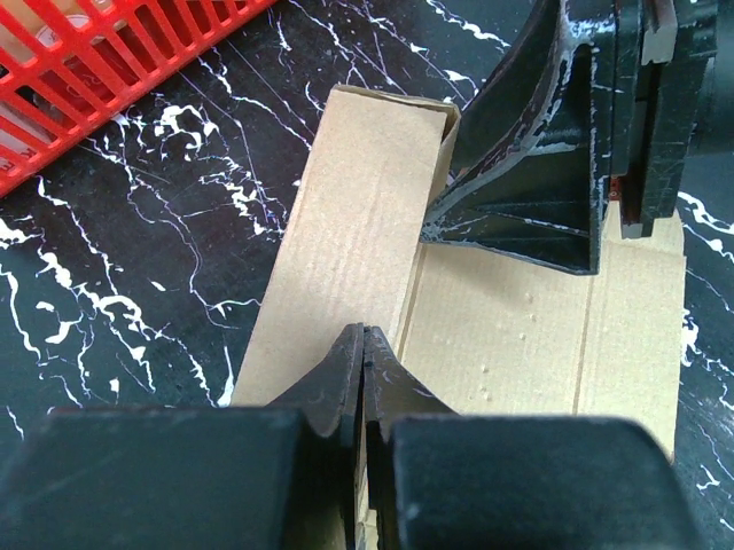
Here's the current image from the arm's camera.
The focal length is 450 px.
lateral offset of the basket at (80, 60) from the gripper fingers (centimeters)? left: 16
